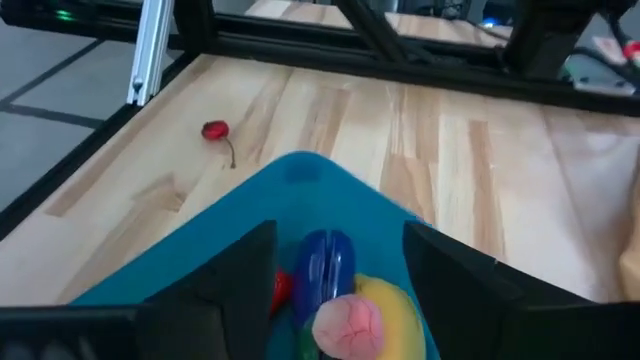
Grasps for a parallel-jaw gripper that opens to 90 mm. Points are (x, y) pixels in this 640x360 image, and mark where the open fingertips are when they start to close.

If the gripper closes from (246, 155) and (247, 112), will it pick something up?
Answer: No

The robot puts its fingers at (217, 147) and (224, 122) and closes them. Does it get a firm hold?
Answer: Yes

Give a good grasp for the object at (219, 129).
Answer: [[212, 157], [220, 114]]

